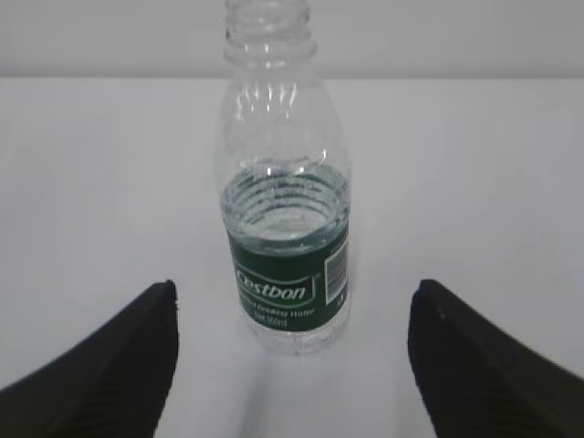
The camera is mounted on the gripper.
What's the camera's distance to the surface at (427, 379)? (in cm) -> 10.3cm
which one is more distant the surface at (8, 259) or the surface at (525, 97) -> the surface at (525, 97)
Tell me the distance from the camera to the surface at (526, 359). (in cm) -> 7.9cm
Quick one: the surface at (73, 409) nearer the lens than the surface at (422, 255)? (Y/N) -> Y
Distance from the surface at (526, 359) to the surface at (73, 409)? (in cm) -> 7.4cm
